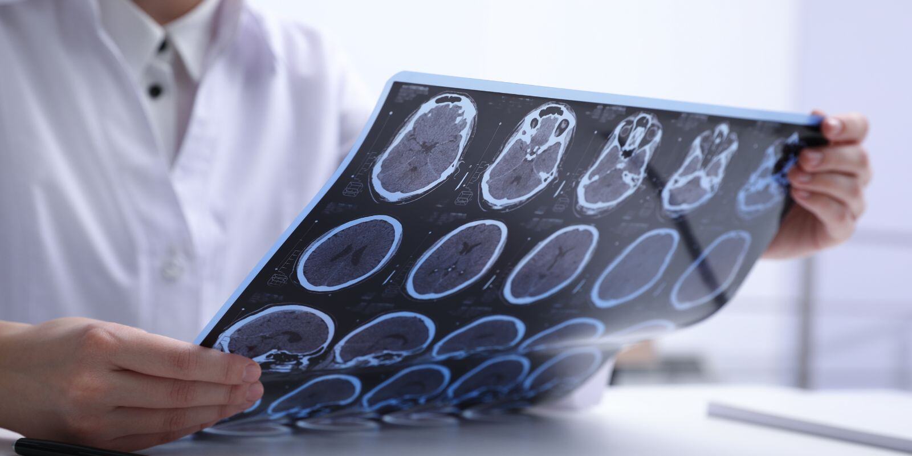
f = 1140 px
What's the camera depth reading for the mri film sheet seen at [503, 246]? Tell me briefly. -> About 63.3 centimeters from the camera.
